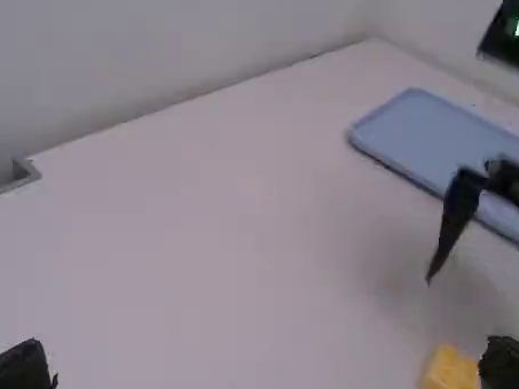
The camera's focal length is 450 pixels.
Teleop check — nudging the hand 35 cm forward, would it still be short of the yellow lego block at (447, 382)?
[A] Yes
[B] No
B
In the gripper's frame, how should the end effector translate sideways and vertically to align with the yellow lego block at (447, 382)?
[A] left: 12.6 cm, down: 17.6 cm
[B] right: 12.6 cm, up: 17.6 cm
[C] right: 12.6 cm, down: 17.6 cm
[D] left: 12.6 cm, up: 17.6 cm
C
